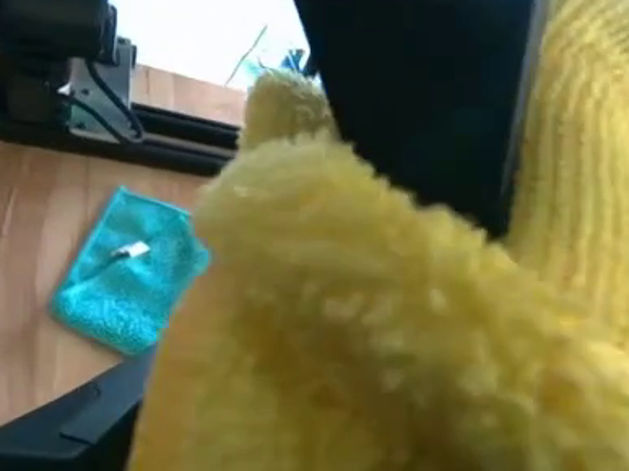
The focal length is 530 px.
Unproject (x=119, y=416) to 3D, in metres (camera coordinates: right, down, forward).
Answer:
(-0.024, 0.022, 0.065)

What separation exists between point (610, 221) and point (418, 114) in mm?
25

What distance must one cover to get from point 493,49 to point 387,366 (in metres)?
0.035

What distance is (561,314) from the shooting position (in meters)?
0.054

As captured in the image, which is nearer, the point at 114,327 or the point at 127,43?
the point at 114,327

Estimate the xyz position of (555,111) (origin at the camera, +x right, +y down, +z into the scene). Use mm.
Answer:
(28, -14, 60)

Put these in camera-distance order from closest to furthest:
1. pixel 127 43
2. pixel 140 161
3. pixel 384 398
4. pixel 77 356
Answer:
1. pixel 384 398
2. pixel 77 356
3. pixel 140 161
4. pixel 127 43

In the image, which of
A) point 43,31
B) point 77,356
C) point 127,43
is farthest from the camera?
point 127,43

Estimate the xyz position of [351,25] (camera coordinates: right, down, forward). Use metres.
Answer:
(0.004, -0.024, 0.060)

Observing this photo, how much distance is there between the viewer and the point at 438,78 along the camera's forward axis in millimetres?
57

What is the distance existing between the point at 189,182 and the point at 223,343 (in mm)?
484

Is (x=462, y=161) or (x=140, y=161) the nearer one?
(x=462, y=161)

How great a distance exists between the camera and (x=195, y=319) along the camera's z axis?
64mm

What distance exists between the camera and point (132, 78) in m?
0.595

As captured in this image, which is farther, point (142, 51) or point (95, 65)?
point (142, 51)

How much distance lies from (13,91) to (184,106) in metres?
0.189

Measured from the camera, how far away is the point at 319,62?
6.2 cm

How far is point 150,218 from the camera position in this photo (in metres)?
0.471

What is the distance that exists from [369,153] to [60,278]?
0.388m

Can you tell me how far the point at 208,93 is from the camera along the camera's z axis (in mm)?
642

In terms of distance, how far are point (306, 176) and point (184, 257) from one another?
409mm

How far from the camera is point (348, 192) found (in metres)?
0.059

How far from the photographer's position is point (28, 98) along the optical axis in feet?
1.479
